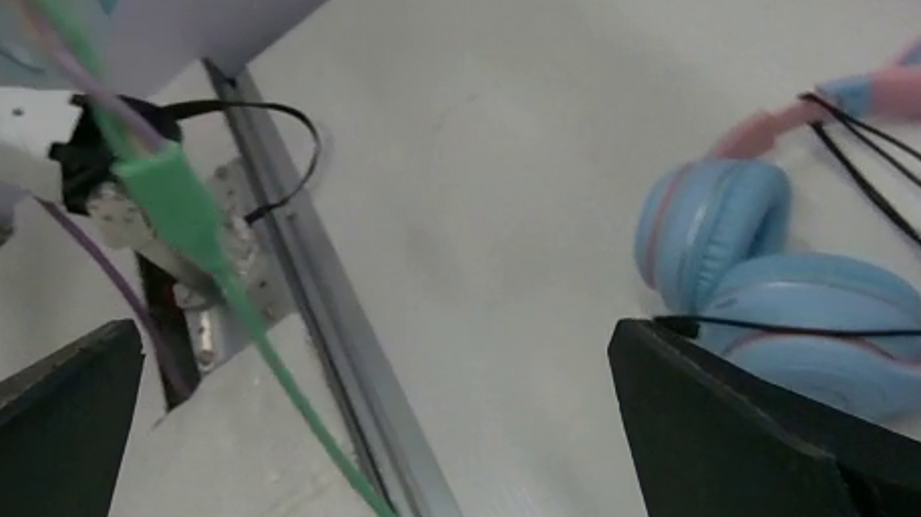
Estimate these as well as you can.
Query: Hit the ear cup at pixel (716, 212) from its left side, as seen in the image: would it move toward the picture's middle?
Result: no
Query: Splitting the image down the middle, would the left piece hold more or less of the ear cup than the right piece?
Result: less
